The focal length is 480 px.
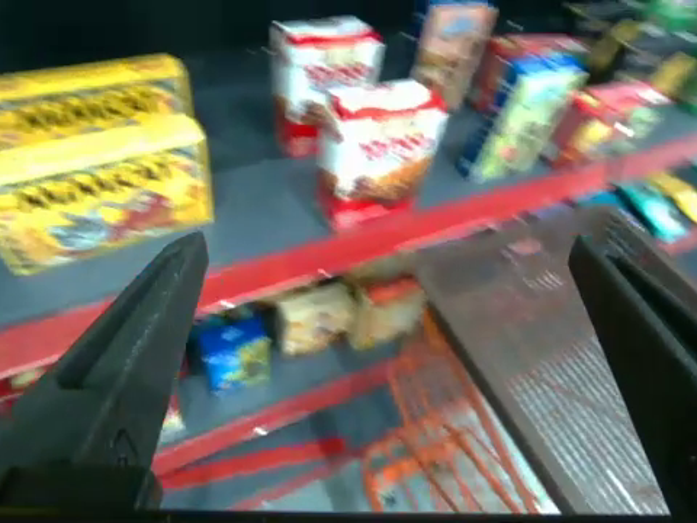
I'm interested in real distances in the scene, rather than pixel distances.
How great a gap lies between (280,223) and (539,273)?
0.406 meters

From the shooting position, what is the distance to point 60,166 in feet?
1.188

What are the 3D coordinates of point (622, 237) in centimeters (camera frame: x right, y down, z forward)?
(40.0, -3.5, 68.3)

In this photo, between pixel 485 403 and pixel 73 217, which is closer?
pixel 73 217

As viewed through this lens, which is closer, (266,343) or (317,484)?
(266,343)

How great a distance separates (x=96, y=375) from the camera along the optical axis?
7.9 centimetres

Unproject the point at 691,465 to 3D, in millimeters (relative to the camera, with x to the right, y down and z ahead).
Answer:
(58, 35, 79)

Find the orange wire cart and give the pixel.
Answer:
(440, 429)

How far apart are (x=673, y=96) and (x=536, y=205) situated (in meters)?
0.395

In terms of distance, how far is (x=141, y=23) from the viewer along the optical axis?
0.553m

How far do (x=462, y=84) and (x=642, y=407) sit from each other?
2.067 ft

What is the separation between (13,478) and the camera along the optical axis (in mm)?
62

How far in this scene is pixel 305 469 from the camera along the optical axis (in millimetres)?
1159

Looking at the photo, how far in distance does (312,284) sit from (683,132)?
662 mm

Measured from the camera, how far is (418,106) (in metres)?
0.426

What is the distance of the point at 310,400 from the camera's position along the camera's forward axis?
33.70 inches

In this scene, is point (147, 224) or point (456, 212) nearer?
point (147, 224)

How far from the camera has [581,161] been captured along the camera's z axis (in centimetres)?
63.9
